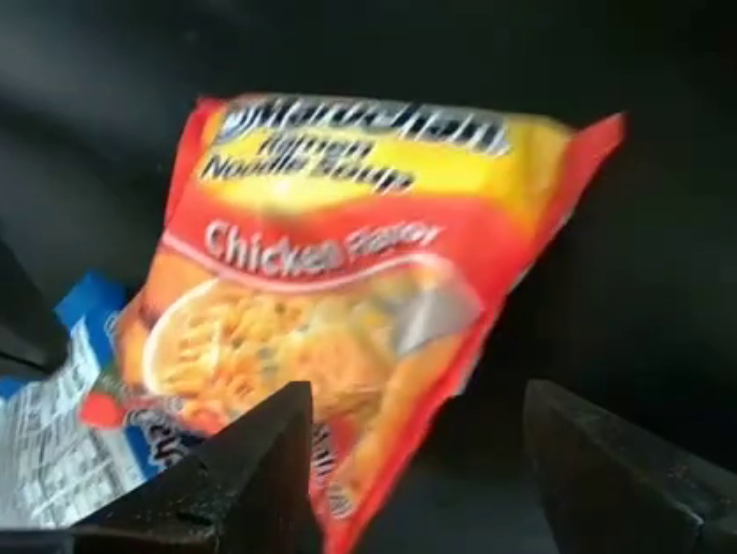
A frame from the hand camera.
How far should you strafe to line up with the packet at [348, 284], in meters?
left: 0.02
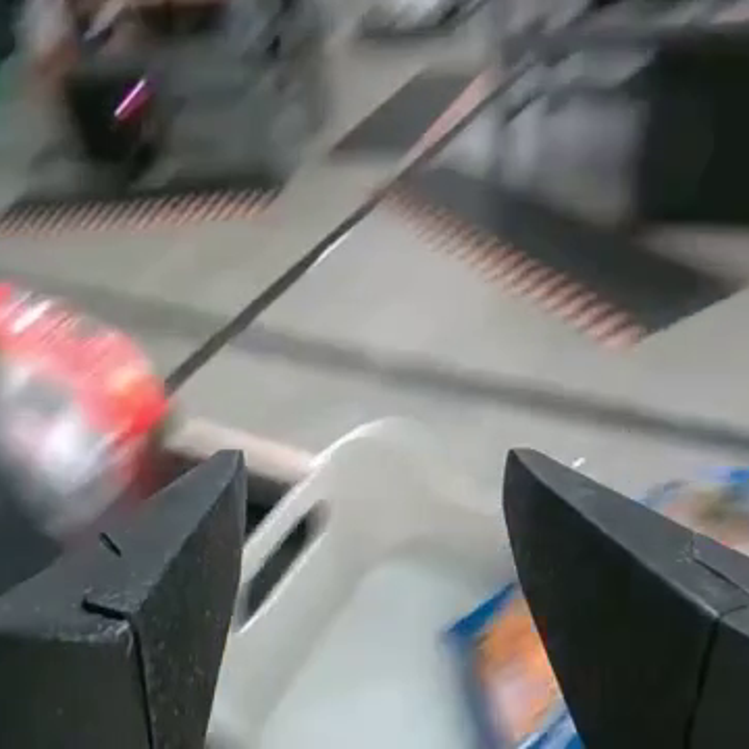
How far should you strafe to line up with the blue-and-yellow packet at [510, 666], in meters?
right: 0.06
